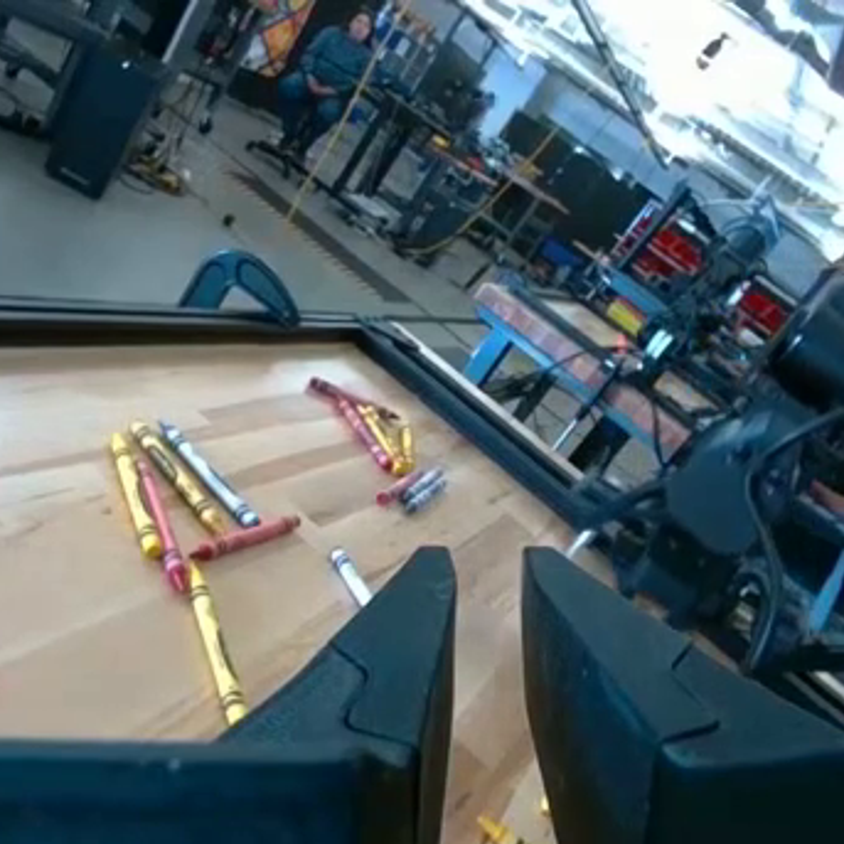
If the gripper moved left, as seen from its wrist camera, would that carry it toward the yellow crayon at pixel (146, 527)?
yes

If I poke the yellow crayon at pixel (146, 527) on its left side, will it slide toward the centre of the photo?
yes

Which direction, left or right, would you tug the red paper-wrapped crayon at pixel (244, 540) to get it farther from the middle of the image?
left

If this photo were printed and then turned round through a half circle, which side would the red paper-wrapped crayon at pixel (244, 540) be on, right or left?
right

